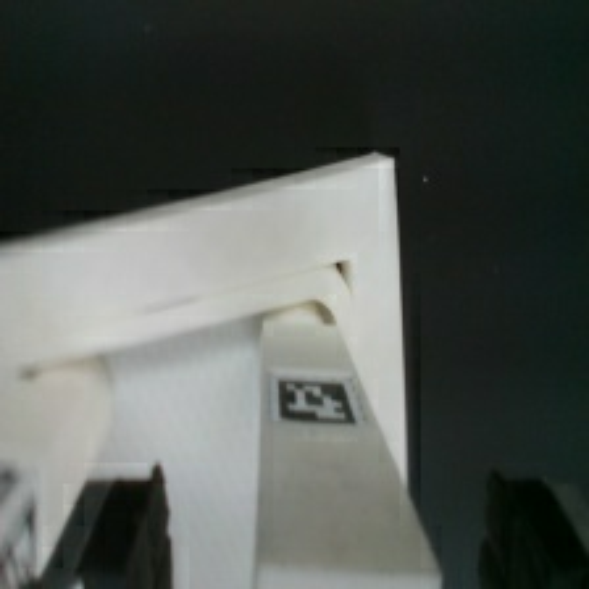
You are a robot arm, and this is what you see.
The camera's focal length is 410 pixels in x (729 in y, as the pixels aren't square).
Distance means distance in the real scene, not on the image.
Tell me how far it is between pixel (280, 222) and pixel (206, 182).
43mm
Which one is farther, camera-wise: pixel (219, 201) or pixel (314, 542)?
pixel (219, 201)
Compute the depth difference, pixel (424, 143) minus pixel (3, 474).
69mm
Tell me the distance between the camera and pixel (458, 351).
211mm
What is the distance between the camera and pixel (280, 222)?
167mm
Distance, pixel (219, 201) to pixel (424, 143)?
98mm
Straight-line distance, pixel (458, 351) to pixel (3, 474)?
191mm
